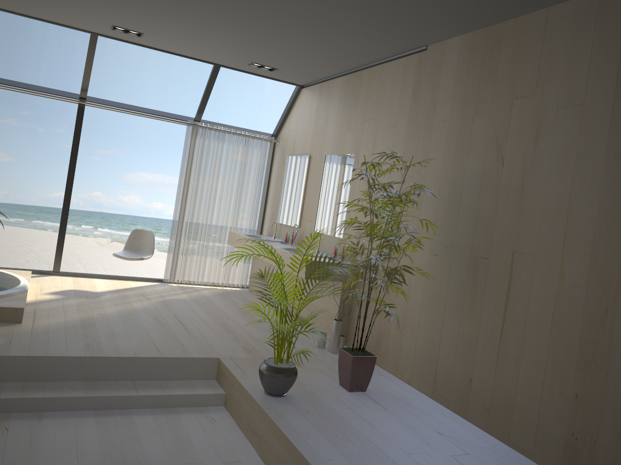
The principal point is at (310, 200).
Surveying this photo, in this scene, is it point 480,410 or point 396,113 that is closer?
point 480,410

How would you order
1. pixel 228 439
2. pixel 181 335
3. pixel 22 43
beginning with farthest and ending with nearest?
pixel 22 43 → pixel 181 335 → pixel 228 439

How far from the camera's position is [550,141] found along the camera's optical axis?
328 centimetres

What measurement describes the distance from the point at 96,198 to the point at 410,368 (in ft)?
45.8

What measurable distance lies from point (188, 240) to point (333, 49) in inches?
127

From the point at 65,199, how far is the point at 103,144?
1039cm

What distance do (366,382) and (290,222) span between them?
2.96 meters

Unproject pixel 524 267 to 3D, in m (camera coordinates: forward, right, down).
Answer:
(3.34, 1.33, 0.42)

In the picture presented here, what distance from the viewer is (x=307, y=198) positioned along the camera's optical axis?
20.6 ft

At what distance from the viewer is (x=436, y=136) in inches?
169

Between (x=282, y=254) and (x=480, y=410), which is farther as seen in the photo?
(x=282, y=254)

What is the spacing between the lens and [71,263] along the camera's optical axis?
1587 cm

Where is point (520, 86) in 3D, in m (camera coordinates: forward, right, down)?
(3.57, 1.40, -0.76)

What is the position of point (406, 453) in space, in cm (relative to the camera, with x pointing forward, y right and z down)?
(295, 53, 139)

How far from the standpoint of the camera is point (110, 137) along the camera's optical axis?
16.1 meters

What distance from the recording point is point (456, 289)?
384 centimetres

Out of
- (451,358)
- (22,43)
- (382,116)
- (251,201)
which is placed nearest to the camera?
(451,358)

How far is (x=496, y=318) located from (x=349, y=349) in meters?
1.06

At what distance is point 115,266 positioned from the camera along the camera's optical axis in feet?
53.6

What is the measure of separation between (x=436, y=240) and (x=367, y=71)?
2110 millimetres

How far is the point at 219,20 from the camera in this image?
4.70 metres

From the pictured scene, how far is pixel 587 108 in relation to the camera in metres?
3.09

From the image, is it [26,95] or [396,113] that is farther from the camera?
[26,95]
